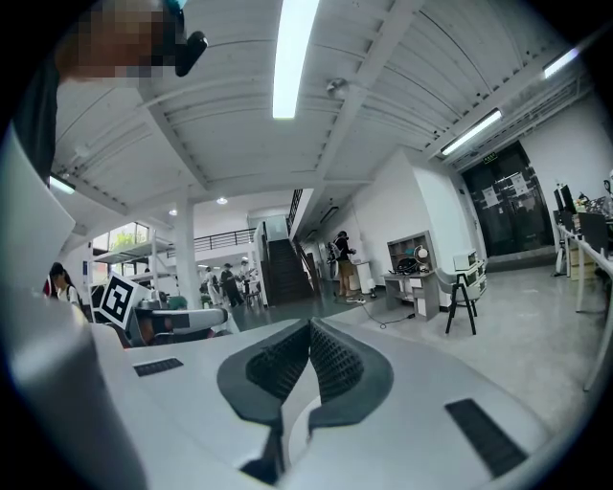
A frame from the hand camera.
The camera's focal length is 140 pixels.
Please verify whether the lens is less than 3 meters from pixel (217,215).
No.
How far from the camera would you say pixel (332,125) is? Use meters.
About 1.723 meters.
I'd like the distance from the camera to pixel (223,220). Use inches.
About 219.4 inches.
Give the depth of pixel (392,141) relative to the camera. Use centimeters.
About 210.3 centimeters.
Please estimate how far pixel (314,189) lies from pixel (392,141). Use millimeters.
About 1831 millimeters.
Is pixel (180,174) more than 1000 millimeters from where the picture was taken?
Yes.
